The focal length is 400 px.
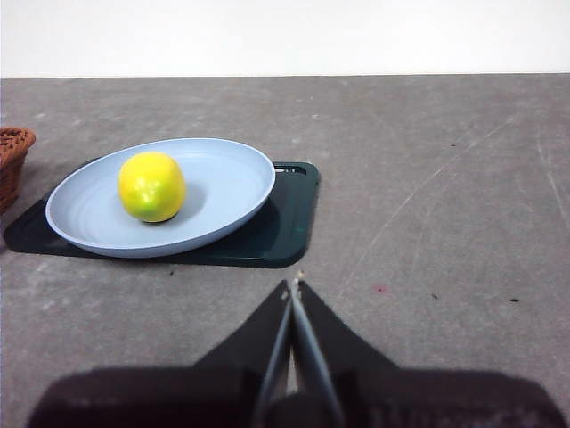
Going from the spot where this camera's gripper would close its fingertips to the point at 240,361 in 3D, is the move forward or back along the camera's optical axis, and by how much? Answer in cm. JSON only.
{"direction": "back", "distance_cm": 4.2}

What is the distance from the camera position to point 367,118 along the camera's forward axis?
56.2 centimetres

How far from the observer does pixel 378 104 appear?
60.0 cm

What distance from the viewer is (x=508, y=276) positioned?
29.6 centimetres

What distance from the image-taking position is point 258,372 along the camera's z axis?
2.90 inches

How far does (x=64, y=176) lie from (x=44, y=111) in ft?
0.853

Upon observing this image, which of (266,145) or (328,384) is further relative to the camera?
(266,145)

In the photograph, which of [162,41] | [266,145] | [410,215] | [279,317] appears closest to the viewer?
[279,317]

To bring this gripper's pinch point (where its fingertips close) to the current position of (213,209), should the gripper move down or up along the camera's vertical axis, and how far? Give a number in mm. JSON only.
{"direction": "up", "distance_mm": 32}

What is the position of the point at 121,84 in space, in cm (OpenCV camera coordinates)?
(-31.7, -23.9, 75.1)

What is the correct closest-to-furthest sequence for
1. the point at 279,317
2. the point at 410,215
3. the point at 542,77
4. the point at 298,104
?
1. the point at 279,317
2. the point at 410,215
3. the point at 298,104
4. the point at 542,77

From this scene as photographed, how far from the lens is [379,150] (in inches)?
18.82

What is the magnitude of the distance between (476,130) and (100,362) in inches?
18.75

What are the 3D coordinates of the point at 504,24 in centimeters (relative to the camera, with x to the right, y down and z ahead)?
(34.7, -30.8, 65.9)

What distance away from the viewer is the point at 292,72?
0.744 meters

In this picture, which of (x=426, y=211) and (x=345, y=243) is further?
(x=426, y=211)

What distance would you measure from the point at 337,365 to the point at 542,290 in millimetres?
265

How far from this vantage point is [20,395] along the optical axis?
0.236m

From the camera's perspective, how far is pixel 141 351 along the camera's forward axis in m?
0.259

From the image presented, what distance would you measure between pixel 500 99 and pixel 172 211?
0.507 m

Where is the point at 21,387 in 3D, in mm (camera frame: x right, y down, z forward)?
(-162, 105, 240)

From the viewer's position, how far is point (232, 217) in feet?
1.175

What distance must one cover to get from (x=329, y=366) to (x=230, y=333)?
20.1cm

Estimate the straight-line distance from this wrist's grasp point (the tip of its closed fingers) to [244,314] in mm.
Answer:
166

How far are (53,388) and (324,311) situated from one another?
6.5 centimetres

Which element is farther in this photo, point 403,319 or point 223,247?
point 223,247

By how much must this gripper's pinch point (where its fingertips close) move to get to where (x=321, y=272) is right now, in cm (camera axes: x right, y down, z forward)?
(2.1, 1.7, 18.8)
